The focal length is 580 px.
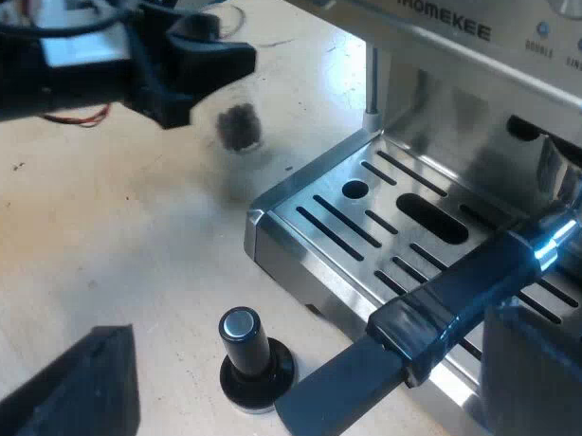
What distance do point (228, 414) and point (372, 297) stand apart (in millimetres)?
121

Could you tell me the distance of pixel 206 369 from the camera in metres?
0.397

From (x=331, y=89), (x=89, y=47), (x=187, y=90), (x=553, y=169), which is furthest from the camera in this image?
(x=331, y=89)

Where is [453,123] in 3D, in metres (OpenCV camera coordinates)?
(0.107, -0.062, 0.381)

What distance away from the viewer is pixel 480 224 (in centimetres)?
37.8

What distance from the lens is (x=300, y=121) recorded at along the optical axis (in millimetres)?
561

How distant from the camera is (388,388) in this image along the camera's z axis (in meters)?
0.212

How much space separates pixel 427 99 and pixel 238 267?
18.8 centimetres

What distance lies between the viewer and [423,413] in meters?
0.356

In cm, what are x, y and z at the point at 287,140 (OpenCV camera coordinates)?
(-0.3, -7.3, 54.5)

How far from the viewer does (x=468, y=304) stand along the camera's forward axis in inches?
8.67

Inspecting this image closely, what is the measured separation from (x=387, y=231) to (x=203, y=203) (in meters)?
0.187

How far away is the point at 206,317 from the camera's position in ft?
1.395

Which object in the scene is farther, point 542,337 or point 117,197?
point 117,197

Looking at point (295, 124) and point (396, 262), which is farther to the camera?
point (295, 124)

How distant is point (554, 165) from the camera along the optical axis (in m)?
0.244

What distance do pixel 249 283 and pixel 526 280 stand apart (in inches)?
9.62
